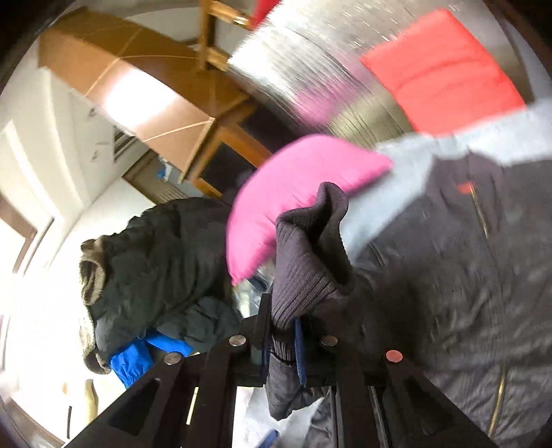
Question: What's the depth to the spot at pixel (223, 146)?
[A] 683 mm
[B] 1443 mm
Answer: A

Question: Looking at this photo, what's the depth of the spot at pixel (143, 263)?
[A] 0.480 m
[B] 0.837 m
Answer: A

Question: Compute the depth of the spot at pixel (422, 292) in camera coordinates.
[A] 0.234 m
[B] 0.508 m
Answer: A

